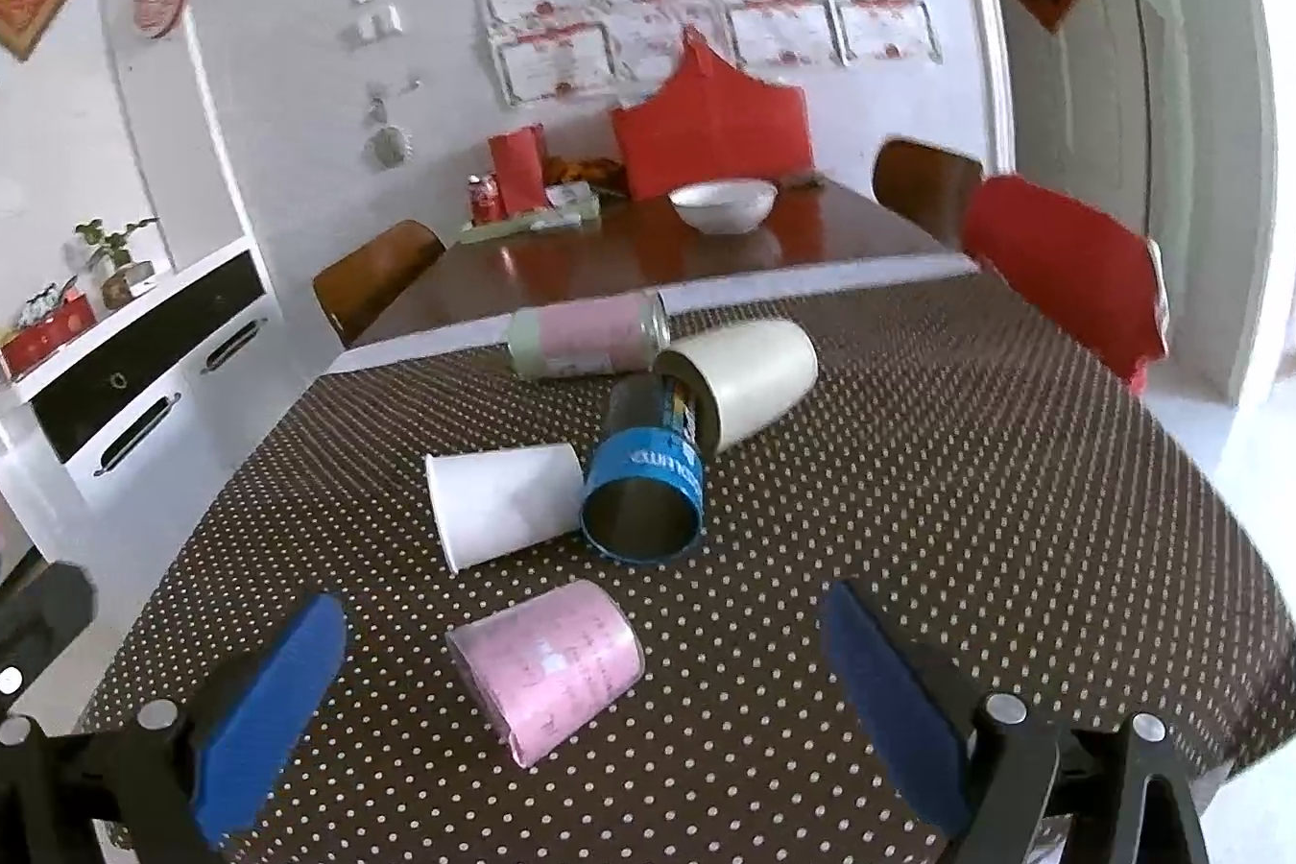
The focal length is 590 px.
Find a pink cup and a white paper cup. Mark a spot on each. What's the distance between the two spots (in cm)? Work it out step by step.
Pink cup: pixel (549, 661), depth ≈ 22.4 cm
White paper cup: pixel (501, 501), depth ≈ 33.1 cm
Offset across the image ≈ 6.1 cm
Depth offset = 33.1 − 22.4 = 10.7 cm
Straight-line distance = √(offset across the image² + depth offset²) = √(6.1² + 10.7²) = 12.3 cm
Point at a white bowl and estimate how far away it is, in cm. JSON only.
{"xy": [725, 206], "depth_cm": 82.3}
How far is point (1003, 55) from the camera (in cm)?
105.1
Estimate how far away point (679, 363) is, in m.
0.38
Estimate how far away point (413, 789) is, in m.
0.23
